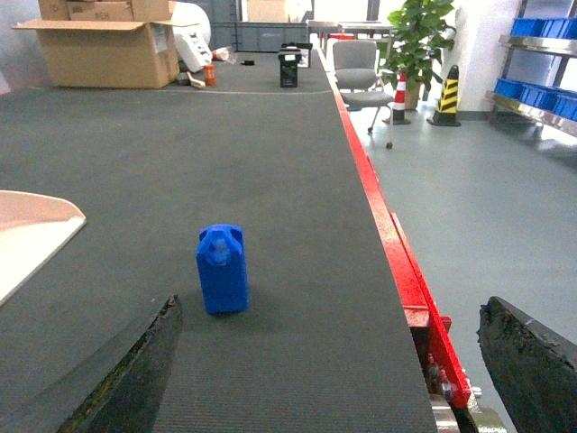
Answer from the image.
(1) Robot, how far forward along the tool axis is the red edge strip from your fingertips?
Solution: Around 27.6 centimetres forward.
(2) what sideways move puts the gripper in line with the red edge strip?
Solution: Roughly 13.2 centimetres right for the red edge strip.
